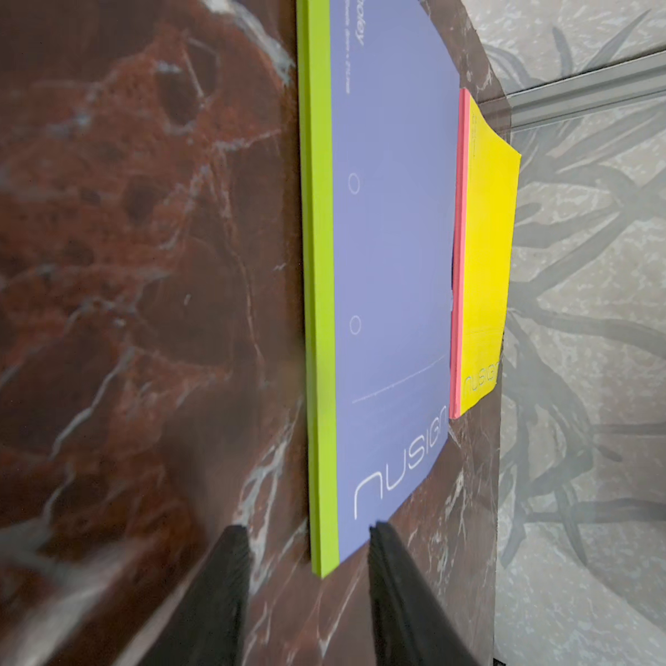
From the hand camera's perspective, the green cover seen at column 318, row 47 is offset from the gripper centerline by 4 inches up.
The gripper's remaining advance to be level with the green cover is 3 inches.
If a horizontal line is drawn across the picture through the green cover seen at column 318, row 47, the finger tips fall below it.
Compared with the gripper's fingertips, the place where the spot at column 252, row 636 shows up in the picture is lower.
